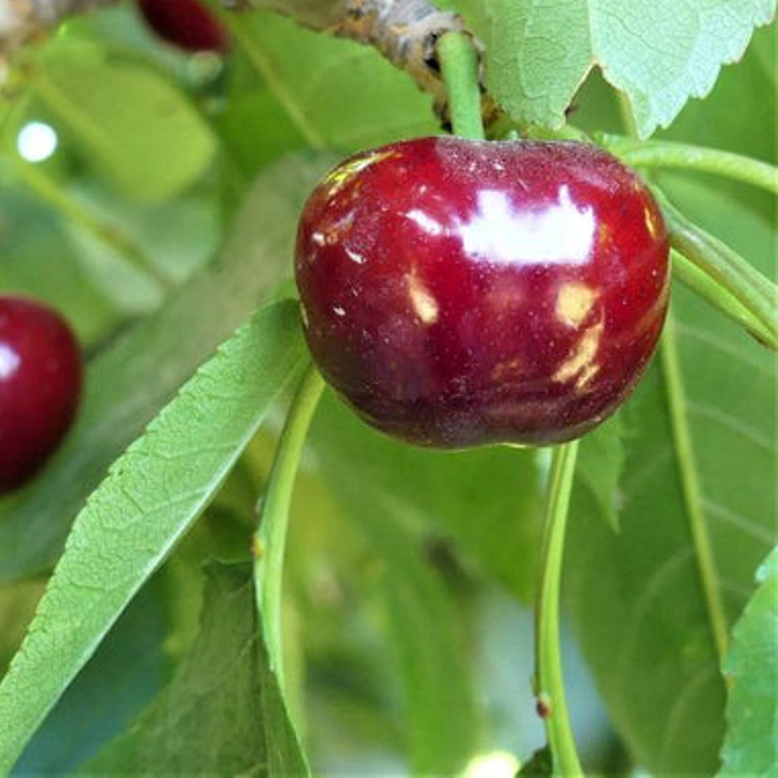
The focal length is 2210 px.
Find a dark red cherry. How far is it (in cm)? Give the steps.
Location: (480, 286)
Endpoints: (297, 278), (664, 290)
Size in pixels = sqrt((664 - 297)**2 + (290 - 278)**2) = 367 px
Actual size ~ 2.4 cm
Depth = focal length * actual size / size in pixels = 2210 * 2.4 / 367 = 14.5 cm
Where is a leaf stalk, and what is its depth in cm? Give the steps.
Location: (278, 515)
Endpoints: (282, 691), (311, 364)
Size in pixels = sqrt((311 - 282)**2 + (691 - 364)**2) = 328 px
Actual size ~ 2.4 cm
Depth = focal length * actual size / size in pixels = 2210 * 2.4 / 328 = 16.2 cm
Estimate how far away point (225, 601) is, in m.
0.172
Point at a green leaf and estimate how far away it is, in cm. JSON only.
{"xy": [148, 374], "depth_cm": 19.7}
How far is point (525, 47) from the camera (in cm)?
15.4
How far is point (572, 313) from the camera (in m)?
0.145
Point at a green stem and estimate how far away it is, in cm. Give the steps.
Location: (693, 484)
Endpoints: (668, 317), (721, 664)
Size in pixels = sqrt((721 - 668)**2 + (664 - 317)**2) = 351 px
Actual size ~ 3.2 cm
Depth = focal length * actual size / size in pixels = 2210 * 3.2 / 351 = 20.1 cm
